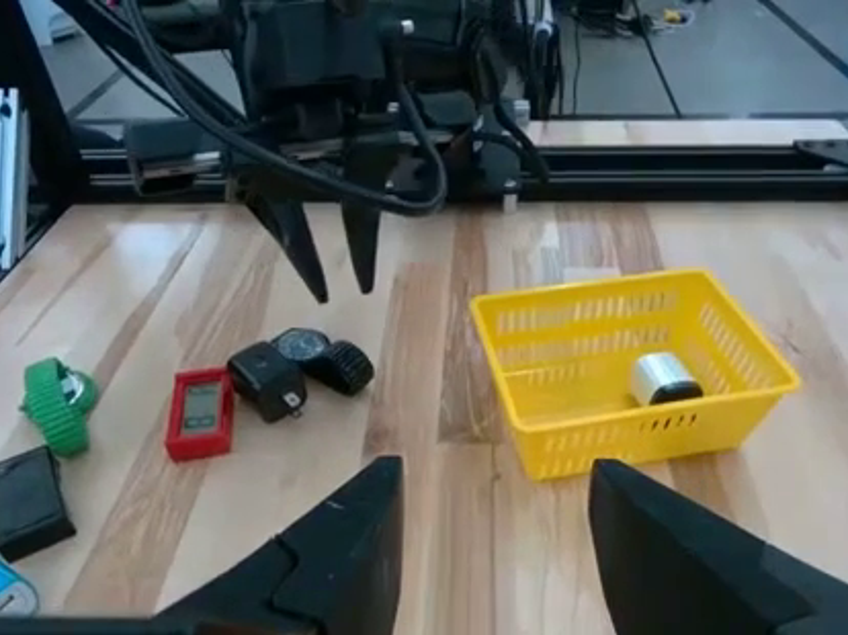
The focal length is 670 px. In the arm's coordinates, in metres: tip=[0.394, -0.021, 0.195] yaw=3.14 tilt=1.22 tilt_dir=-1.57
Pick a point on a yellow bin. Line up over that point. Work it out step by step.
Yellow bin: at (568, 334)
Where the gripper would land: below the picture
Error right in the picture ~ 0.072 m
Error up in the picture ~ 0.267 m
Picture right, in the arm's axes = (cos(yaw), sin(yaw)) = (cos(3.14), sin(3.14)) = (-1.000, 0.002)
Picture up, in the arm's axes = (-sin(yaw), cos(yaw)) = (-0.002, -1.000)
Move = error right * picture right + error up * picture up = 0.072 * (-1.000, 0.002) + 0.267 * (-0.002, -1.000) = (-0.073, -0.267) m
Goal = tip + move = (0.394, -0.021) + (-0.073, -0.267) = (0.321, -0.288) m
Distance to move = sqrt((-0.073)**2 + (-0.267)**2) = 0.277 m
Lined up already (within 0.02 m)? 0.277 >= 0.02, so no
